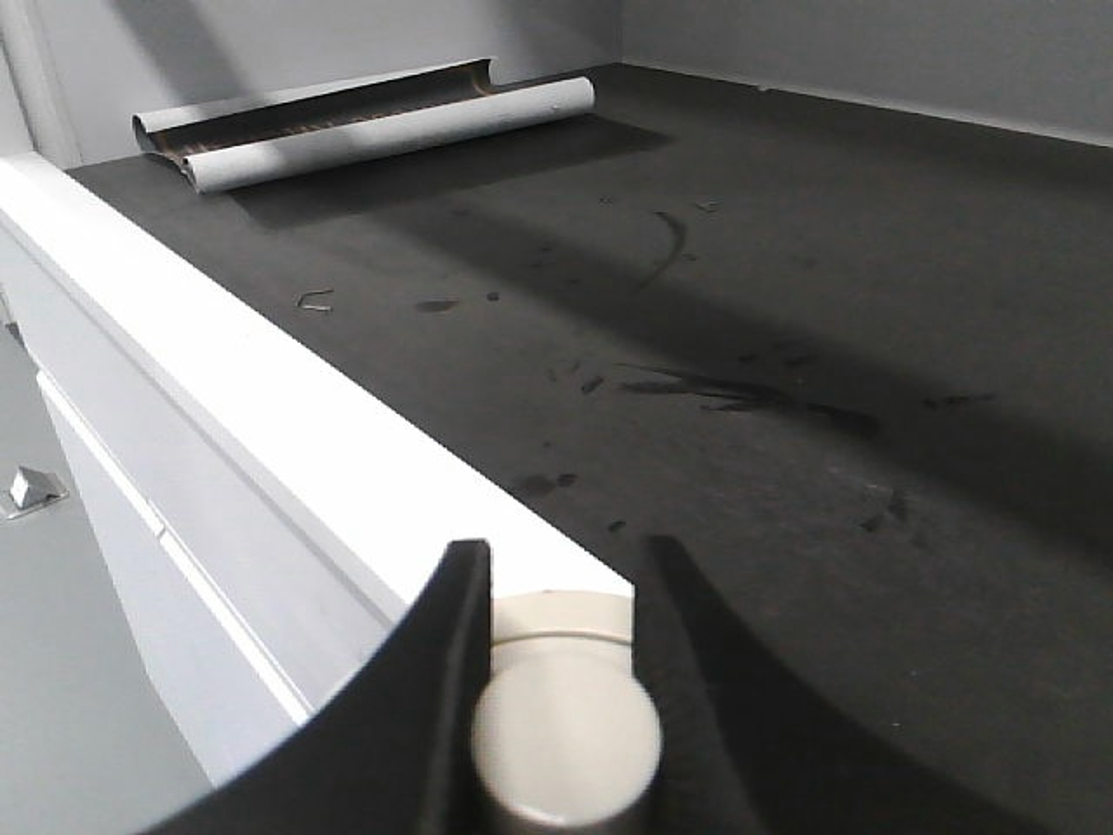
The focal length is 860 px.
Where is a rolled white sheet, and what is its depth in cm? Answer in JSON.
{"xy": [367, 126], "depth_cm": 79.4}
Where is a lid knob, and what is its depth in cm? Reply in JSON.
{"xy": [567, 740], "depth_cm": 9.1}
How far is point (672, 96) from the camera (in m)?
1.026
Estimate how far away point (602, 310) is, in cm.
52.8
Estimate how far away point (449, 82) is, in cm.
101.3
